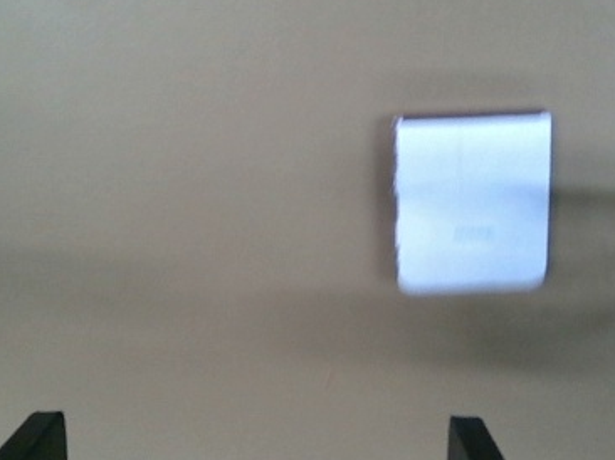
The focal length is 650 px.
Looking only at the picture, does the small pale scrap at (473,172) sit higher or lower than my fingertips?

higher

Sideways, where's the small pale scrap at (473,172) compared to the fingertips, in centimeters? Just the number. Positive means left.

-9.2

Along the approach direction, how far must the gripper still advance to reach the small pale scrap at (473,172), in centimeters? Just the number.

15.4

